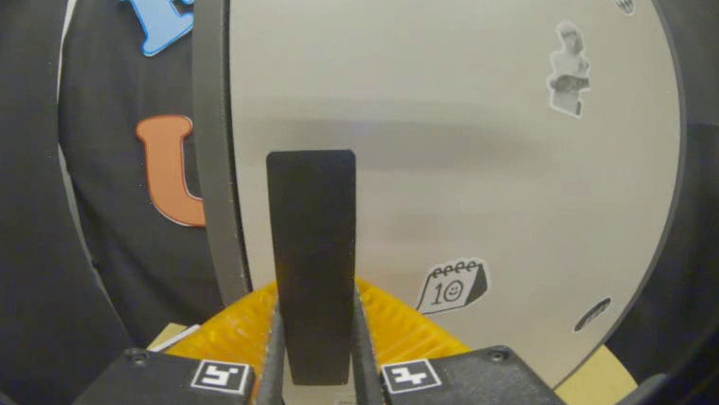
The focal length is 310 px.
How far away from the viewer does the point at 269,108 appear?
0.14m

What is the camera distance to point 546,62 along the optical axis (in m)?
0.14

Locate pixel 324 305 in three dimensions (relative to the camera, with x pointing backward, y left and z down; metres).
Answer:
(-0.117, 0.013, 0.047)

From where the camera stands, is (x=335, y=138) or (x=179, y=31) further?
(x=179, y=31)

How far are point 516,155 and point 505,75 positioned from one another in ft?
0.17

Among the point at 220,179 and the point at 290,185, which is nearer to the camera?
the point at 290,185

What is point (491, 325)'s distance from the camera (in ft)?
0.65

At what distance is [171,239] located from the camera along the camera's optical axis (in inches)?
26.13

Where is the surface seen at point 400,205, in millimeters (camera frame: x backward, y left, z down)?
(-161, -21, 2)

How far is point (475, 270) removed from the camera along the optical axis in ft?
0.59

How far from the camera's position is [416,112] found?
0.15 metres

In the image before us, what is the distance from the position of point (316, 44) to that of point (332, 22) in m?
0.02

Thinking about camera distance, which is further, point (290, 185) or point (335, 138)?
point (335, 138)

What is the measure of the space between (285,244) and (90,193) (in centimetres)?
84.1

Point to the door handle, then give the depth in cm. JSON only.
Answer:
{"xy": [312, 244], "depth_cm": 10.9}

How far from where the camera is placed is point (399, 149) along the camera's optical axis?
152 millimetres

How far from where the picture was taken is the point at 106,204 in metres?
0.61

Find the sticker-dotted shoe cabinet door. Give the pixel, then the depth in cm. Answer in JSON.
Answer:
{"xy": [456, 129], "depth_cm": 15.1}

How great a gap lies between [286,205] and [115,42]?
931 millimetres
